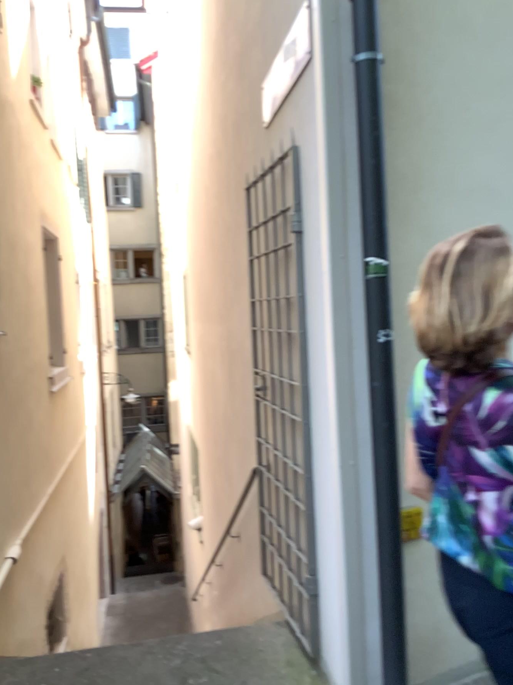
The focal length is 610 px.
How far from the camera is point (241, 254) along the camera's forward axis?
4.01 m

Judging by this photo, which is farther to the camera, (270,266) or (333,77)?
(270,266)

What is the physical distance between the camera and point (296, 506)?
2728 mm

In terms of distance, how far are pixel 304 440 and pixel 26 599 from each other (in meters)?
3.10

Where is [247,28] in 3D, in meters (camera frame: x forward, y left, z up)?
(3.40, 0.05, 1.76)

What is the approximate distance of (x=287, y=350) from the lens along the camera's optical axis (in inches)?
107

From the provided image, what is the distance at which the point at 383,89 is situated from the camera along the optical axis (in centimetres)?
218

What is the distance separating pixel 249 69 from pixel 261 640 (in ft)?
9.44

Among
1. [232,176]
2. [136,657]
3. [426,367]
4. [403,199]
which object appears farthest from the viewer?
[232,176]

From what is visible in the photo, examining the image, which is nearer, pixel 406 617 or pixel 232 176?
pixel 406 617

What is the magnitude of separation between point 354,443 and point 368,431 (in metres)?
0.07

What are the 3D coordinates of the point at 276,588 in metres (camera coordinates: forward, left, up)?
(3.16, -0.10, -1.26)

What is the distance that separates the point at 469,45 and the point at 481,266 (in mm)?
1667

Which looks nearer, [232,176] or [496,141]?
[496,141]

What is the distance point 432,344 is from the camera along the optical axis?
1.16 meters

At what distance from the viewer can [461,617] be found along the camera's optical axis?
4.12ft

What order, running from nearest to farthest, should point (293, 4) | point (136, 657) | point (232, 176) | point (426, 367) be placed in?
point (426, 367)
point (293, 4)
point (136, 657)
point (232, 176)

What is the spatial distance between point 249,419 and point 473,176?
2.42 m

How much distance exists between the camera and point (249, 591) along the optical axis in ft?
14.4

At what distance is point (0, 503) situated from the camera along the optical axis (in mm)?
4105

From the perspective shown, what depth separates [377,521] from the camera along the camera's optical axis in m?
2.13

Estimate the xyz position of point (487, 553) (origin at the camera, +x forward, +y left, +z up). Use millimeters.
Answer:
(1156, -433, -394)

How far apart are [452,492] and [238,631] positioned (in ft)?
6.38
